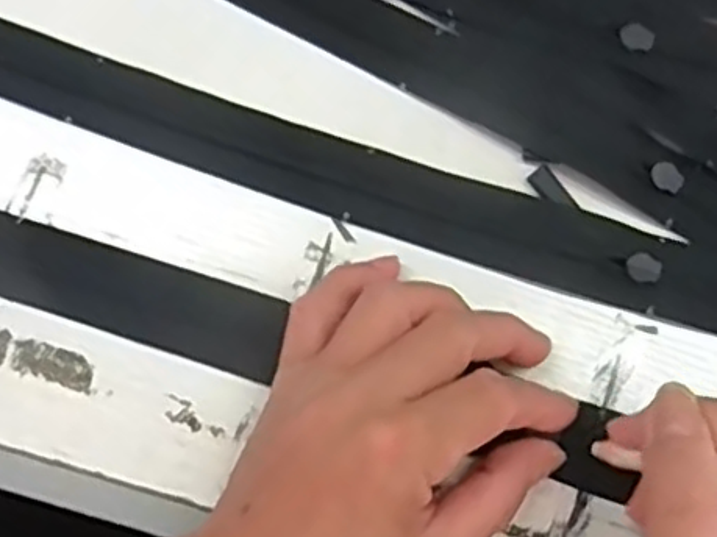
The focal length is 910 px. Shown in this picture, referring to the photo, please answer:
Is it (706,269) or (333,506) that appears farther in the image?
(706,269)

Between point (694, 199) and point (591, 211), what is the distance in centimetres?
4.0

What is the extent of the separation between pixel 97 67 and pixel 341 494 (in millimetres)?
199

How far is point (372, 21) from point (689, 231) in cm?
14.8

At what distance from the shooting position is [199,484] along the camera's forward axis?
32.6cm

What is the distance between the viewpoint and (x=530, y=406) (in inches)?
11.66

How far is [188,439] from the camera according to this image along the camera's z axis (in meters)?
0.330

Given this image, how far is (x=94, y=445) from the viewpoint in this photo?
1.072ft

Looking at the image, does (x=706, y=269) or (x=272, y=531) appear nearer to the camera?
(x=272, y=531)

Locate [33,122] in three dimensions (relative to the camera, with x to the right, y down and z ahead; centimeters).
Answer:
(-12.6, -5.7, 35.5)

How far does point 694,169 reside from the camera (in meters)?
0.344

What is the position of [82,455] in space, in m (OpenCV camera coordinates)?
(-0.097, 0.065, 0.326)

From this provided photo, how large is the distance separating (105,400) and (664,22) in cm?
25.8

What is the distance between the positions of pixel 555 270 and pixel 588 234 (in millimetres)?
18

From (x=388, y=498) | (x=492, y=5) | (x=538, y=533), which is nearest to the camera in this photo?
(x=388, y=498)

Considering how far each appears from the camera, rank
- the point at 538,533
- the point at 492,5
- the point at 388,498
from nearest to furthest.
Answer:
the point at 388,498, the point at 538,533, the point at 492,5

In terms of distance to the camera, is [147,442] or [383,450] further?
[147,442]

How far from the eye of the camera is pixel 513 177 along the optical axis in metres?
0.346

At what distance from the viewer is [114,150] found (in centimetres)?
35.5

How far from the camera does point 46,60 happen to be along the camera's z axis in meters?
0.360

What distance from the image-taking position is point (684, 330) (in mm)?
337

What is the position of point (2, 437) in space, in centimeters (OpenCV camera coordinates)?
(-12.6, 6.0, 32.9)

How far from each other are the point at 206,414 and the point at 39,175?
11.2 centimetres
